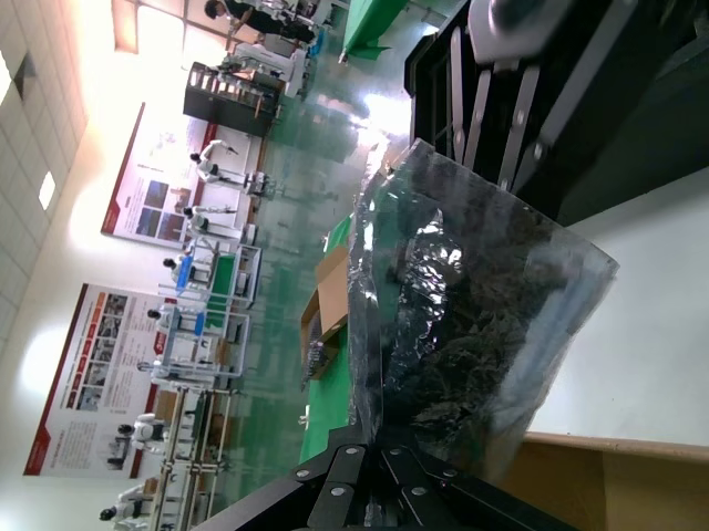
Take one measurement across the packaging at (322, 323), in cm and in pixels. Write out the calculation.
Actual size: about 39.0 cm
Edge pixels: (308, 375), (344, 247)
Apparent size = sqrt((344 - 308)^2 + (375 - 247)^2) = 133 px
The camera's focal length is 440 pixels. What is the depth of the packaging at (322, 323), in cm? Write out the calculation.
Depth = focal length * actual size / apparent size = 440 * 39.0 / 133 = 129.0 cm
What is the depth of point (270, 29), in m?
5.702
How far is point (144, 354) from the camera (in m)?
6.844
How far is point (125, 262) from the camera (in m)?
6.957
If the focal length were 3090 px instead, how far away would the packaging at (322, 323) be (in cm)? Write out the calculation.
Depth = focal length * actual size / apparent size = 3090 * 39.0 / 133 = 906.1 cm
